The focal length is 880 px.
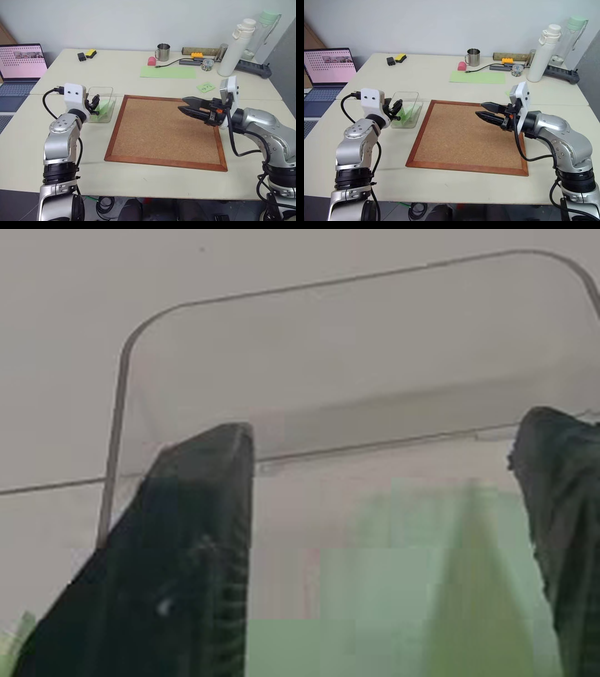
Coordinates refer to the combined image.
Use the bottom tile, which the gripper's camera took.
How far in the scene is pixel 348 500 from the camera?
0.710 feet

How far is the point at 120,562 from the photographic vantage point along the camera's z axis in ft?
0.235

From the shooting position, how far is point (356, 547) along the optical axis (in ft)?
0.675

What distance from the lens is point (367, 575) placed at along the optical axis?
7.82 inches

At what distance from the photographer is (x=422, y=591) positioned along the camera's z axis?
19.0 centimetres

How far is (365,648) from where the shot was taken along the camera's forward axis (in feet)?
0.600

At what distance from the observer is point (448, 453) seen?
8.68 inches

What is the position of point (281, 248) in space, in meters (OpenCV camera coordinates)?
(-0.006, -0.072, 0.304)

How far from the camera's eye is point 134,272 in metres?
0.311

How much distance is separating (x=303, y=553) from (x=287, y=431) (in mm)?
38

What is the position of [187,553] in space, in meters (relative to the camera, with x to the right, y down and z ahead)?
(-0.009, 0.008, 0.071)

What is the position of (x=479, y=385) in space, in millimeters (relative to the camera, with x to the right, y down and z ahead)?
(49, -18, 237)

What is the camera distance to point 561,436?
0.093 metres
